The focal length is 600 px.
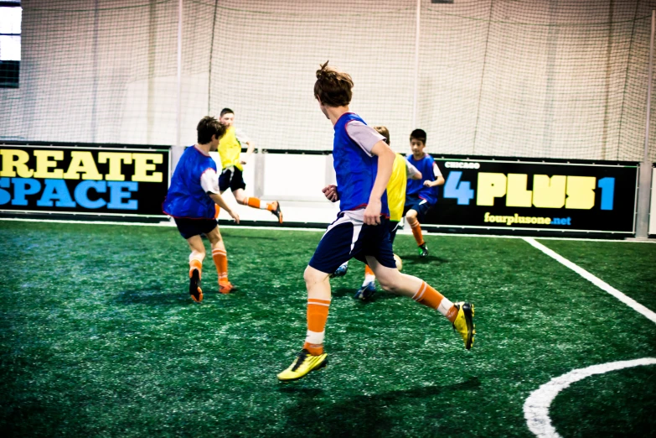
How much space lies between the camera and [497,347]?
12.6ft

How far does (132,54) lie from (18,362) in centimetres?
1086

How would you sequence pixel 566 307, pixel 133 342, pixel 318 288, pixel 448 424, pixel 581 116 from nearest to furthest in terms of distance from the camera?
pixel 448 424, pixel 318 288, pixel 133 342, pixel 566 307, pixel 581 116

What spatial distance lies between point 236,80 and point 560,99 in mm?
6706

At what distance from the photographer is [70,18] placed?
13.0 meters

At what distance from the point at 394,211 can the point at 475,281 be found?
6.38 ft

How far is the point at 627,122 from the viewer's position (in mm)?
11758

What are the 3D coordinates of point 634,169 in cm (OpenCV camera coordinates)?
(469, -76, 926)

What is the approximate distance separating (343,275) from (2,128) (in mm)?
10405

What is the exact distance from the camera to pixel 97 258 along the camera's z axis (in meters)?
6.59

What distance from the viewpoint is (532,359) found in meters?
3.62

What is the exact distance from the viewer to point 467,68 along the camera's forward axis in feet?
41.1

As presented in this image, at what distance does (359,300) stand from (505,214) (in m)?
5.01

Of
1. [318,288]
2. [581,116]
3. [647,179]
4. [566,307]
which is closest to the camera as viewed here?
[318,288]

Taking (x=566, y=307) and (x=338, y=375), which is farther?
(x=566, y=307)

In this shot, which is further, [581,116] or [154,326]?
[581,116]

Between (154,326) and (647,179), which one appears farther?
(647,179)

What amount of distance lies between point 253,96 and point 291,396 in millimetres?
10362

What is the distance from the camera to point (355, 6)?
41.1ft

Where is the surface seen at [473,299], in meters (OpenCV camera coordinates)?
(1.24, 0.69, 5.14)

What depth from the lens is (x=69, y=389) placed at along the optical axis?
299 centimetres

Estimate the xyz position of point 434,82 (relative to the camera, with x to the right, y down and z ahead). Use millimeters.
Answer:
(2204, -2820, 12531)

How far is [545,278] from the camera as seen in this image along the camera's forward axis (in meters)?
6.14
